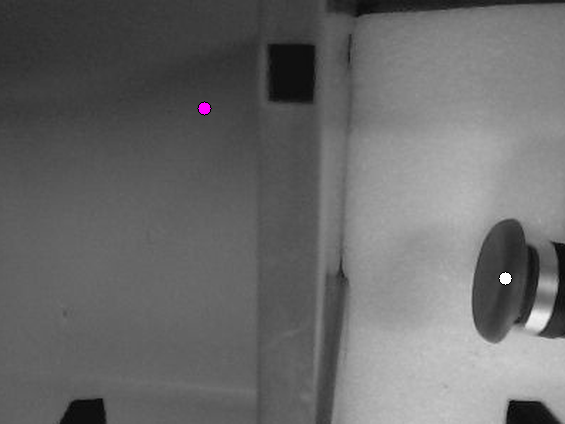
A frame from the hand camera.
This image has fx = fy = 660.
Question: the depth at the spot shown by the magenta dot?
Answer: The camera is 26 centimetres from the spot shown by the magenta dot.

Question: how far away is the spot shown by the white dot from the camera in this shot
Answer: The spot shown by the white dot sits about 20 centimetres away.

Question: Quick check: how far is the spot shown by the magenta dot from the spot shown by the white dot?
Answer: It comes to 13 centimetres.

